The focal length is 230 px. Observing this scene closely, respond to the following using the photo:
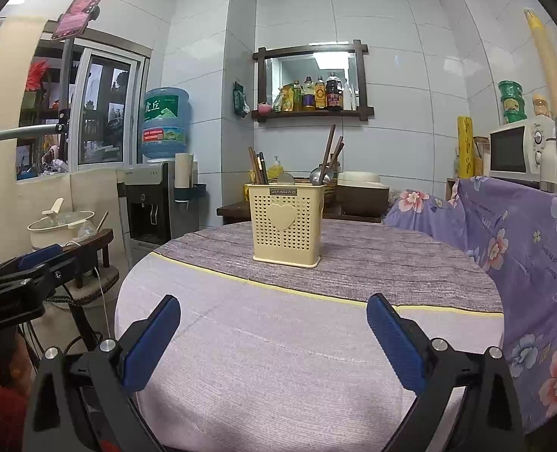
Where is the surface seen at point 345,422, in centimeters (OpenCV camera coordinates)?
(5.3, 15.1, 12.6)

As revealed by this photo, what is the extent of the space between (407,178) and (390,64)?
0.761m

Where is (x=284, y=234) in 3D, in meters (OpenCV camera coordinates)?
(0.010, 0.015, 0.441)

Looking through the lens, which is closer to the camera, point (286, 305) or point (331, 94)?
point (286, 305)

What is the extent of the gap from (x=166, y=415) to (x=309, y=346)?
0.163m

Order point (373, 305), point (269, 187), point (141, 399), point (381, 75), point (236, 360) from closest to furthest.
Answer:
point (373, 305), point (141, 399), point (236, 360), point (269, 187), point (381, 75)

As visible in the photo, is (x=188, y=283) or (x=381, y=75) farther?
(x=381, y=75)

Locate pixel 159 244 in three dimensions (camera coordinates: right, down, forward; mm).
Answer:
(-597, 89, 1064)

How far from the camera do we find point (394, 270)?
0.407 meters

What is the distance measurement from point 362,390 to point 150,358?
0.179m

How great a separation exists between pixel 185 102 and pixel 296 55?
2.679ft

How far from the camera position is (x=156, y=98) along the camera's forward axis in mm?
936

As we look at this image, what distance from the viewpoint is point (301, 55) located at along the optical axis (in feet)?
4.151

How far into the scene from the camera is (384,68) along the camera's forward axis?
1.118m

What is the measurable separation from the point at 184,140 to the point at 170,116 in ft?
0.543

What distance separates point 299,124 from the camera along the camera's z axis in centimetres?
139.0

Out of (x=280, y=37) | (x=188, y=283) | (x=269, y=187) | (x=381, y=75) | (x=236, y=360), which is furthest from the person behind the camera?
(x=280, y=37)

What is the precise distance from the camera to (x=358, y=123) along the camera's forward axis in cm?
127.4

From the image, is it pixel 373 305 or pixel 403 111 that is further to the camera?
pixel 403 111

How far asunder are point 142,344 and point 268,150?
5.005 ft

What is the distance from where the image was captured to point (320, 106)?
1249 millimetres

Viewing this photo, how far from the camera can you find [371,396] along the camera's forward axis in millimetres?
148

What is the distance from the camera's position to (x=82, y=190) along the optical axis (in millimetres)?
829
